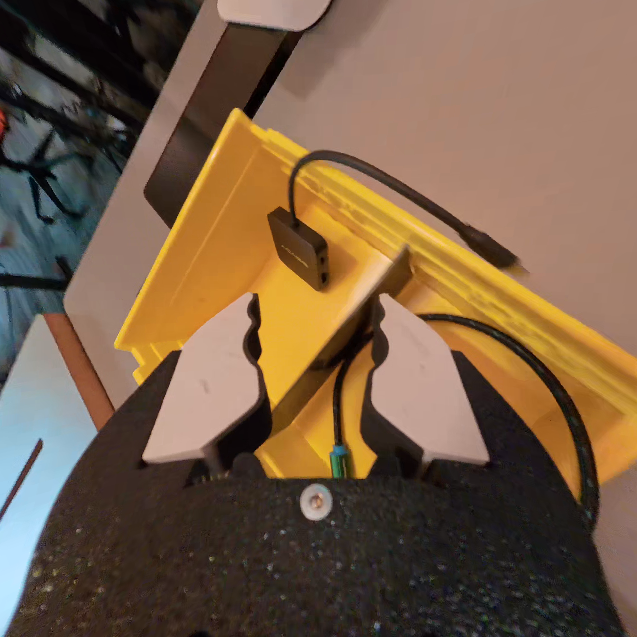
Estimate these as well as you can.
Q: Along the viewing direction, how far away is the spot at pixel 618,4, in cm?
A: 17.2 cm
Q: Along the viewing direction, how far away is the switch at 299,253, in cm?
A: 22.2 cm
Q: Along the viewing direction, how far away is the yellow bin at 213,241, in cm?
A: 22.6 cm
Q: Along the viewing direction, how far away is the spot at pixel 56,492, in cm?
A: 43.5 cm
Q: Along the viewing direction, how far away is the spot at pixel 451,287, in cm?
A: 16.3 cm
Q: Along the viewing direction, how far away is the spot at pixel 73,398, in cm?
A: 41.1 cm
